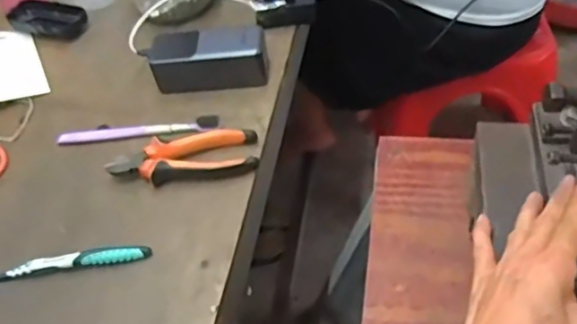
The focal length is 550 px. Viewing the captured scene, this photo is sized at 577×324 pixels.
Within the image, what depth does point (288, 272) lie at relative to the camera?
1121 mm

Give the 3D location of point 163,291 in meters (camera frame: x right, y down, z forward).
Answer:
(-0.110, 0.114, 0.483)

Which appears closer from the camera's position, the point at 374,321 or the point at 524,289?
the point at 524,289

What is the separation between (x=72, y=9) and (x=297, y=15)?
312 millimetres

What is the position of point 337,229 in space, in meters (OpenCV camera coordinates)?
(0.114, 0.158, 1.279)

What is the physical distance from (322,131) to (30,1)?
70.3cm

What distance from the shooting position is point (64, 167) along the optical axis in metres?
0.584

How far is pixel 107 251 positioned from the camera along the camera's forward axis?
0.499 metres

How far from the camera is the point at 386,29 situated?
0.944 metres

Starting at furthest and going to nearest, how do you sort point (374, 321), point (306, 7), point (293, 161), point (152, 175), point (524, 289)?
1. point (293, 161)
2. point (306, 7)
3. point (152, 175)
4. point (374, 321)
5. point (524, 289)

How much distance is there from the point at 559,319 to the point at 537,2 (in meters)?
0.703

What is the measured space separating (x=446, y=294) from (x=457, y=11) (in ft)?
1.751

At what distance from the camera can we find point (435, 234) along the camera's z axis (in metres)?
0.525

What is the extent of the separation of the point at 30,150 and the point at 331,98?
0.662 metres

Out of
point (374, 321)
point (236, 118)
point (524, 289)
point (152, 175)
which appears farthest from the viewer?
point (236, 118)

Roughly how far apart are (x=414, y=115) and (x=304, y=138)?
27.2cm

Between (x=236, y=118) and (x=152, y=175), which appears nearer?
(x=152, y=175)

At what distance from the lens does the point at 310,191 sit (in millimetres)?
1269

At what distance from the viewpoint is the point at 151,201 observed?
0.541 m

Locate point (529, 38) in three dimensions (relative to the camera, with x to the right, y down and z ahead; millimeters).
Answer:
(419, -214, 955)

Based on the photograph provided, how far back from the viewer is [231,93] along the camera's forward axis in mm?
629

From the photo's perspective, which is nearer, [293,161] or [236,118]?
[236,118]

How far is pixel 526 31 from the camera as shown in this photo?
934 mm
